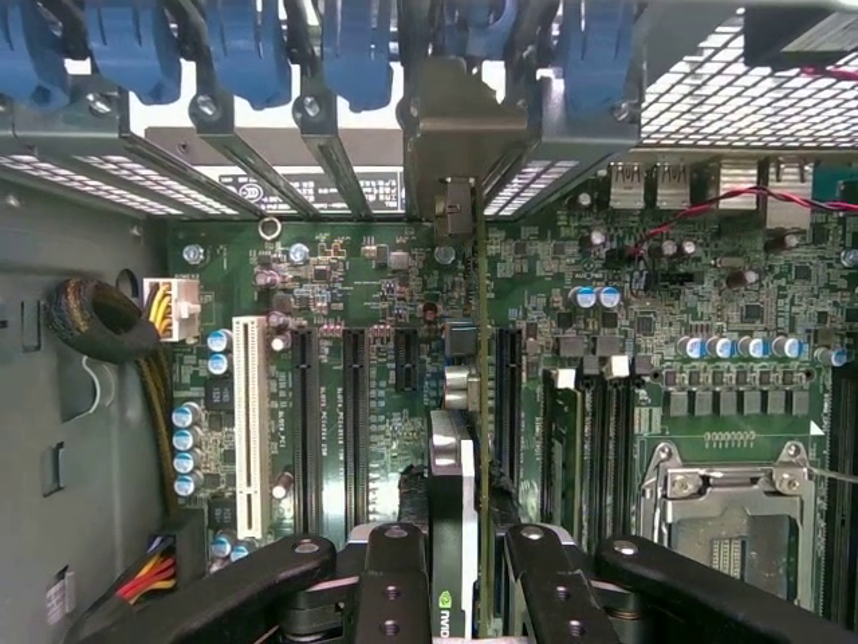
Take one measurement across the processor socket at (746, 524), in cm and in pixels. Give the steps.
Actual size ≈ 7.7 cm
Endpoints: (638, 523), (814, 526)
Size in pixels = √((814 − 638)² + (526 − 523)²) = 176 px
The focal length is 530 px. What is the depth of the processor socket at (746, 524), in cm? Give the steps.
Depth = focal length × actual size / size in pixels = 530 × 7.7 / 176 = 23.2 cm
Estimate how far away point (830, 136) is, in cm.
16.7
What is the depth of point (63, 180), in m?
0.137
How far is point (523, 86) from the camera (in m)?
0.104
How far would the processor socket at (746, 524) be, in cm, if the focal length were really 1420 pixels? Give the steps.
Depth = focal length × actual size / size in pixels = 1420 × 7.7 / 176 = 62.1 cm
